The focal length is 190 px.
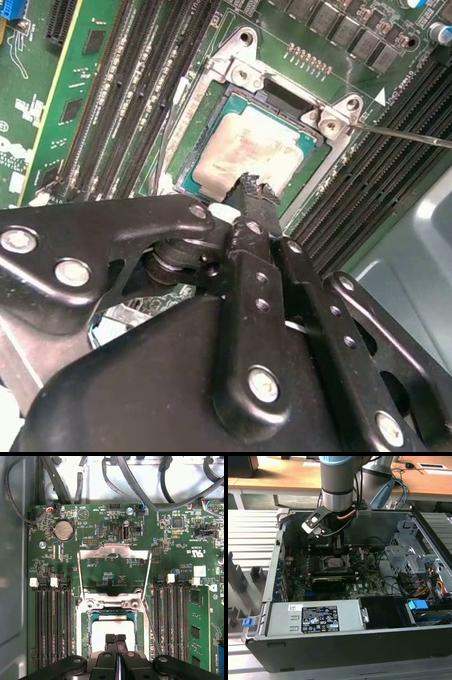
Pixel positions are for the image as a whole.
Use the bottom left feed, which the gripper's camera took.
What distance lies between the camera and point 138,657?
0.355ft

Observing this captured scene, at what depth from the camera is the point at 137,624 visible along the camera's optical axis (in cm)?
19.5

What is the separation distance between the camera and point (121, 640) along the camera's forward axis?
0.462 feet

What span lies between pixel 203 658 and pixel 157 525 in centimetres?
13.7

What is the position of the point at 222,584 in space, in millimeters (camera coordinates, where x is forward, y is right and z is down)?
(201, 118, 17)

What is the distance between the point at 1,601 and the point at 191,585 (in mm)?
176

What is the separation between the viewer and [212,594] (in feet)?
0.656

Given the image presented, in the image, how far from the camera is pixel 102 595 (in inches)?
7.35

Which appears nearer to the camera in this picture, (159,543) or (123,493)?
(123,493)

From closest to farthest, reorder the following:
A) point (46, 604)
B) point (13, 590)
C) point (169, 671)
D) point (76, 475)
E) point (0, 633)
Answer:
point (169, 671)
point (0, 633)
point (13, 590)
point (46, 604)
point (76, 475)

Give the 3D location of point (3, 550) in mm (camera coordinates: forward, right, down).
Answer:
(154, -93, -15)

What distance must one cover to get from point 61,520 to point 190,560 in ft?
0.475

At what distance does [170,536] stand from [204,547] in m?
0.039

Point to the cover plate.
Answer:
[113, 552]

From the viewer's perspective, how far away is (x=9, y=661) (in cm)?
16.0

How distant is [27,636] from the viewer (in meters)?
0.191

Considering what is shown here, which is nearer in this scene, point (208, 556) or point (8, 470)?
point (8, 470)

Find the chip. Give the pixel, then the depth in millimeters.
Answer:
[97, 631], 186 millimeters

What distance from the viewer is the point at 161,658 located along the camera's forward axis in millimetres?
106
